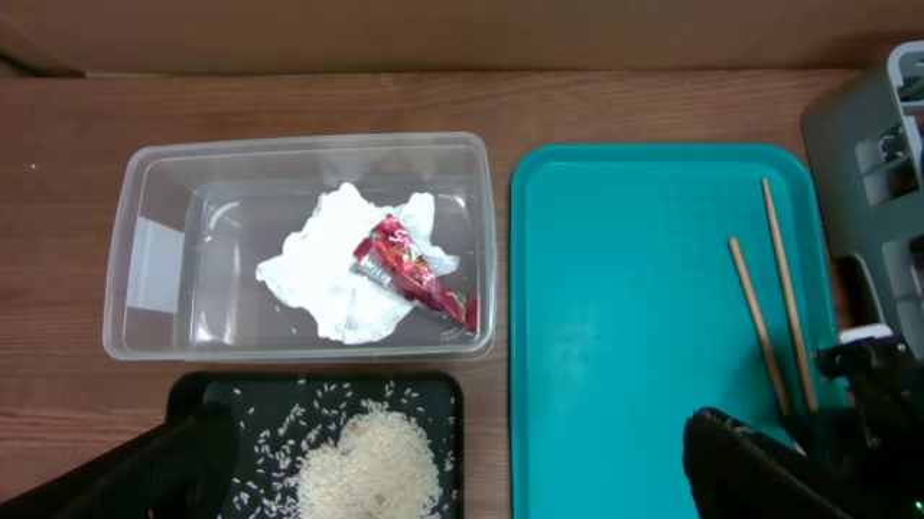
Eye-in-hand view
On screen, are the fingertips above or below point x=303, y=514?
above
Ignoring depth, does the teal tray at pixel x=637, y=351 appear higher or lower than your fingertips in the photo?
higher
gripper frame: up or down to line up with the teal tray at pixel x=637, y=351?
down
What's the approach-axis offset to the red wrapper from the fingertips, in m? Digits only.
0.311
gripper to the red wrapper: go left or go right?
left
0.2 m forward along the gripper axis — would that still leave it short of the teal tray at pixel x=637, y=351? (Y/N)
Y
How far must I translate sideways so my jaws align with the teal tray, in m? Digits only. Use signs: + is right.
+0.168
